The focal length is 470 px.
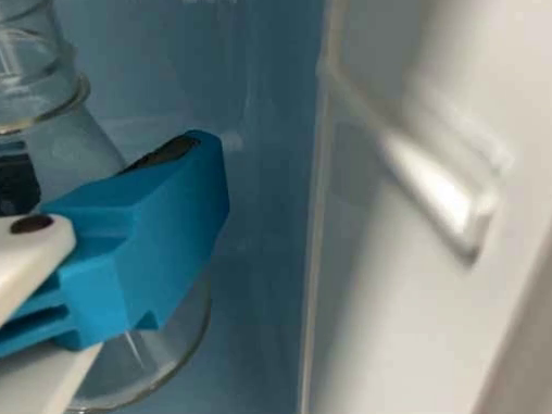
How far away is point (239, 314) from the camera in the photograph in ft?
0.774

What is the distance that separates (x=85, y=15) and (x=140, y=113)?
0.048 meters

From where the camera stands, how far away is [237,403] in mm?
206

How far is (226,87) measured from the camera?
9.43 inches

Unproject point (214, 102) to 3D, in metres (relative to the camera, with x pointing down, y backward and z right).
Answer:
(-0.053, -0.243, -0.031)

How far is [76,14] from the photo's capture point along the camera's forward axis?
0.717 ft

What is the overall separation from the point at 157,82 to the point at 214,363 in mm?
138

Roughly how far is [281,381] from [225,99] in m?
0.139

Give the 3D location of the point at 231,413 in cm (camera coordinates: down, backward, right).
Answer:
(8.9, -20.3, -1.9)

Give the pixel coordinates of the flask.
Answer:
(26, 145)

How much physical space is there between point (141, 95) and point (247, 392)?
5.90 inches

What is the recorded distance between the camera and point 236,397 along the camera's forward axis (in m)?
0.208

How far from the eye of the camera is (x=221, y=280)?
250 millimetres

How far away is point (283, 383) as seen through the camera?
0.212 m

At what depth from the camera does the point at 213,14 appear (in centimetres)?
22.6
